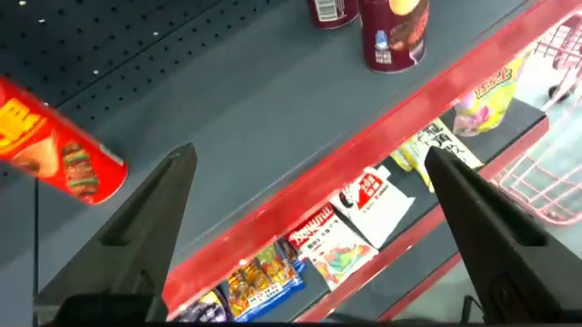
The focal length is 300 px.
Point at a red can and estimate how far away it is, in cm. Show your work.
Position in the image: (59, 145)
Opposite edges: (31, 174), (68, 120)
Size in pixels = √((68 − 31)² + (174 − 120)²) = 65 px
True size ≈ 6.2 cm
Distance from the camera = focal length × true size / size in pixels = 300 × 6.2 / 65 = 28.6 cm
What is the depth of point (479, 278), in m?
0.09
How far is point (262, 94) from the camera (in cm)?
36.3
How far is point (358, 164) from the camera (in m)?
0.30
